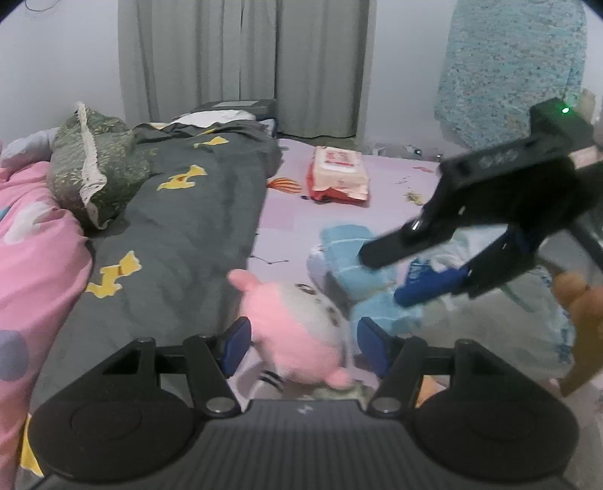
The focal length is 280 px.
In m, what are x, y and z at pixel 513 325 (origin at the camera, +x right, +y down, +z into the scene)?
(0.194, 0.061, 0.203)

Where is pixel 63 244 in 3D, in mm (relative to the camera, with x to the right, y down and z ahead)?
(-285, -17, 242)

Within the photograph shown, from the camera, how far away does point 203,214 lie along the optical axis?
0.345m

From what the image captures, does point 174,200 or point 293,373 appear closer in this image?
point 293,373

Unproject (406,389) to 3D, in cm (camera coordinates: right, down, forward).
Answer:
(2.8, 3.5, 6.7)

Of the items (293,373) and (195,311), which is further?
(195,311)

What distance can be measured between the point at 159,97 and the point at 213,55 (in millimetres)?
663

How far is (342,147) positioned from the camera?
2.170 m

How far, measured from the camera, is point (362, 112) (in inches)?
79.93

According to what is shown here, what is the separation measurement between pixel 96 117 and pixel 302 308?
720mm

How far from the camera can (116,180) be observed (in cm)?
37.0

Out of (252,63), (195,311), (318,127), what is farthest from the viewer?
(318,127)

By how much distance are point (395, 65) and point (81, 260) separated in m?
2.195

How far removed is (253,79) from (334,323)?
2381 mm

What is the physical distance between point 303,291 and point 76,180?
354 millimetres

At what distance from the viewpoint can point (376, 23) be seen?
4.743 feet

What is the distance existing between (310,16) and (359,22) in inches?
15.54

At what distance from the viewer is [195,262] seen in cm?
29.0

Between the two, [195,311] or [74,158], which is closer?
[195,311]

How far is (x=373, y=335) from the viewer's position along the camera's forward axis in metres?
0.117

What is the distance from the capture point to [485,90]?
1186mm

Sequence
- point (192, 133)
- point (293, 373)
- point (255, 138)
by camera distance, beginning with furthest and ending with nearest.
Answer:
point (192, 133), point (255, 138), point (293, 373)

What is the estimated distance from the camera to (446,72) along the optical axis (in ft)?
4.954
